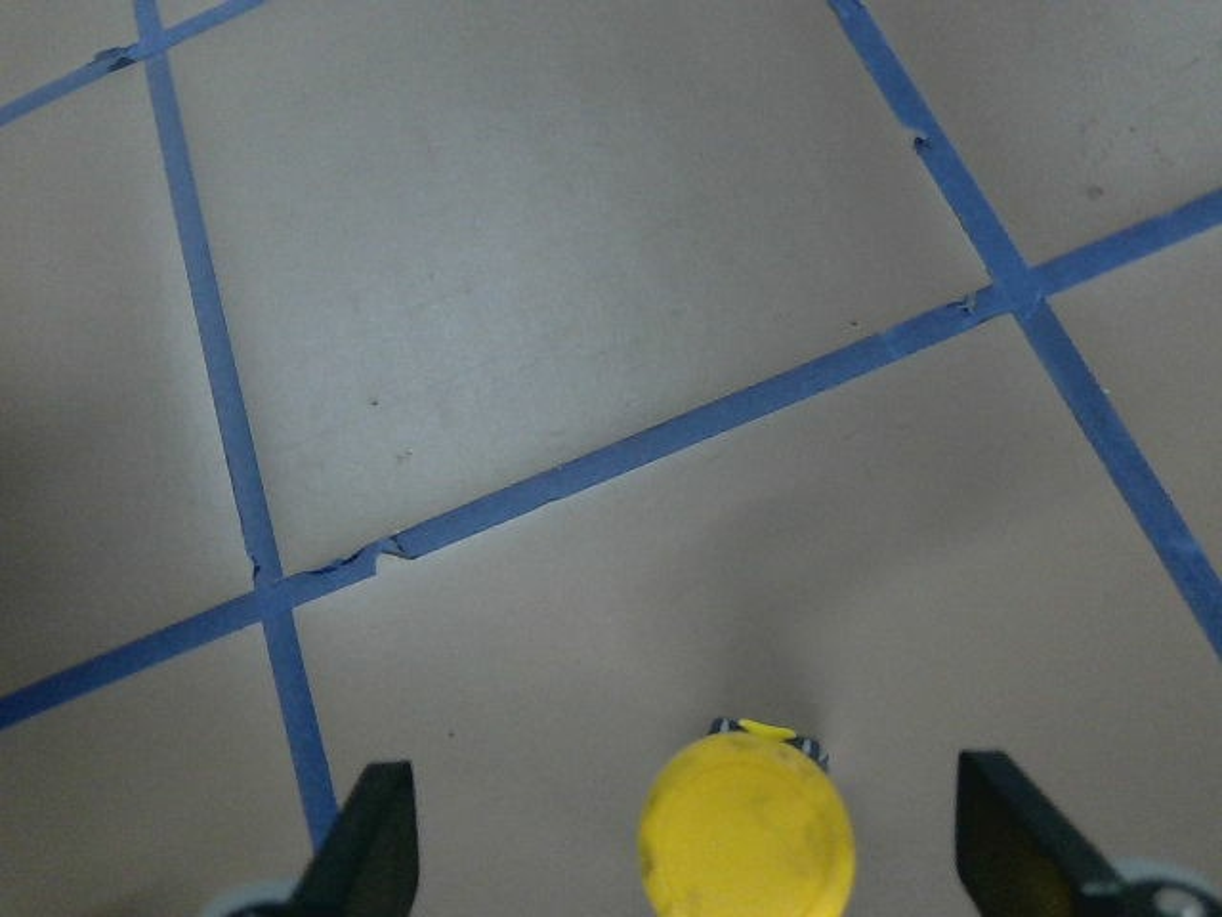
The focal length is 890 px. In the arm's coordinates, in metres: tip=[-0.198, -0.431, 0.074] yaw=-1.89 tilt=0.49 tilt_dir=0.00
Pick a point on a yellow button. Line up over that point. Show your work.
Yellow button: pixel (732, 782)
Going straight down, the gripper lands at: (708, 784)
Error right in the picture ~ 0.006 m
Error up in the picture ~ 0.000 m
Picture right, in the arm's axes = (cos(yaw), sin(yaw)) = (cos(-1.89), sin(-1.89)) = (-0.314, -0.949)
Picture up, in the arm's axes = (-sin(yaw), cos(yaw)) = (0.949, -0.314)
Move = error right * picture right + error up * picture up = 0.006 * (-0.314, -0.949) + 0.000 * (0.949, -0.314) = (-0.002, -0.006) m
Target = tip + move = (-0.198, -0.431) + (-0.002, -0.006) = (-0.200, -0.437) m
Length of the move = sqrt((-0.002)**2 + (-0.006)**2) = 0.006 m
Already lined up (within 0.02 m)? 0.006 < 0.02, so yes
